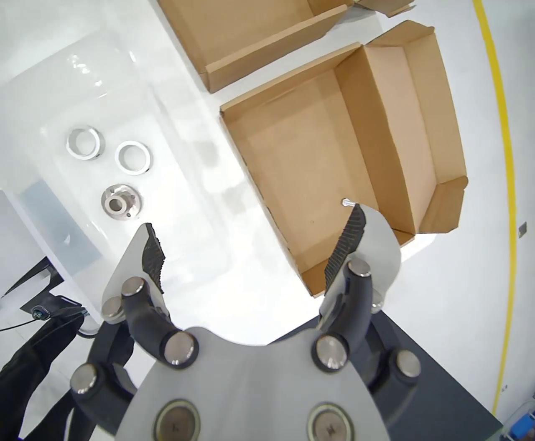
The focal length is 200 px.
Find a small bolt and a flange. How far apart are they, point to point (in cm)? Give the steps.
Small bolt: pixel (347, 203), depth ≈ 36.0 cm
Flange: pixel (122, 203), depth ≈ 30.2 cm
Offset across the image ≈ 36.7 cm
Depth offset = 36.0 − 30.2 = 5.8 cm
Straight-line distance = √(offset across the image² + depth offset²) = √(36.7² + 5.8²) = 37.2 cm
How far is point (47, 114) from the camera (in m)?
0.266
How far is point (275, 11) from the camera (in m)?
0.277
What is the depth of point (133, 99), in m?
0.280
